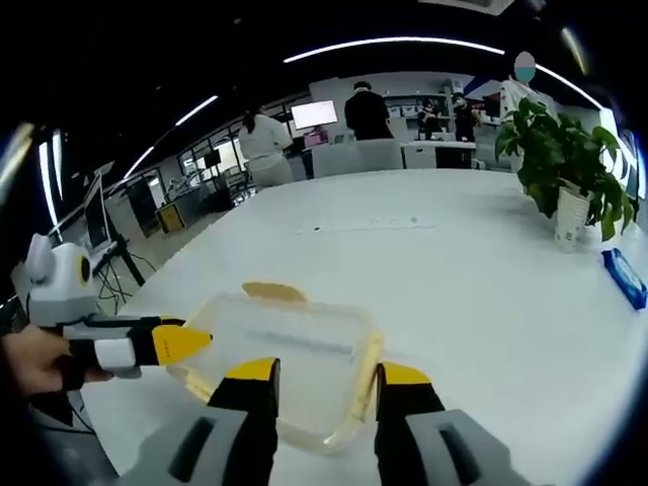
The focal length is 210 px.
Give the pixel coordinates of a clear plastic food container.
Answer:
[289,344]

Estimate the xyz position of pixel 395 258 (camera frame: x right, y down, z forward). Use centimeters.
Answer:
(10.9, -0.3, 32.2)

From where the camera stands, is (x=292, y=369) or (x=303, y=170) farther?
(x=303, y=170)

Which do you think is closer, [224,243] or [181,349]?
[181,349]

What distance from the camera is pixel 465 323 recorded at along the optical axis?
0.191 m

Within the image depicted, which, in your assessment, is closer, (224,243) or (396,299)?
(396,299)

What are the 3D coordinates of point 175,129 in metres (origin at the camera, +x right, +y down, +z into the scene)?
(-3.246, -2.852, 3.116)

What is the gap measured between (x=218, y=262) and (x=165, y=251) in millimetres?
3393

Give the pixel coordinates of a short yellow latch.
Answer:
(274,292)

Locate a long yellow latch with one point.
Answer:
(362, 373)

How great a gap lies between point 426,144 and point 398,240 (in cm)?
210.8

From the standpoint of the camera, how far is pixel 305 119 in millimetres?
1997

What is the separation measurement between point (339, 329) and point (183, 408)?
8.29 inches

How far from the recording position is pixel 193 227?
352.1cm

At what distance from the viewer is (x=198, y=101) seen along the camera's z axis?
2.604m

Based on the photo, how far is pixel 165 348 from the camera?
0.375ft

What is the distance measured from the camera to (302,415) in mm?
152

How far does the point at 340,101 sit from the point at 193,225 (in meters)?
3.683

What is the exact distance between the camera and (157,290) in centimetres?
40.8

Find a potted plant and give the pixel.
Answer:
(567, 172)

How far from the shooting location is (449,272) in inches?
10.41
